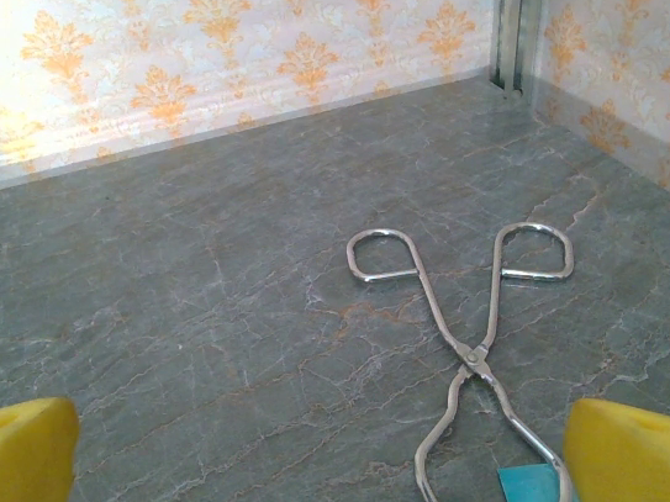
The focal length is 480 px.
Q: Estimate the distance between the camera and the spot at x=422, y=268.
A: Approx. 26.4 cm.
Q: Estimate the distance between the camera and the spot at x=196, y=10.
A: Approx. 41.6 cm.
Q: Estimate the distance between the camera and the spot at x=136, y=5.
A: Approx. 40.2 cm.
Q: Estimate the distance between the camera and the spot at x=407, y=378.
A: Approx. 21.3 cm.
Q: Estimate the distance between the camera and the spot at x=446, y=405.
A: Approx. 20.1 cm.
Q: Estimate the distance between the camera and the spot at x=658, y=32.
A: Approx. 33.9 cm.
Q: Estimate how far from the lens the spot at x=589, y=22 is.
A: Approx. 40.0 cm.
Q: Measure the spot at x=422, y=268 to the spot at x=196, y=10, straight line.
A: Approx. 31.8 cm.
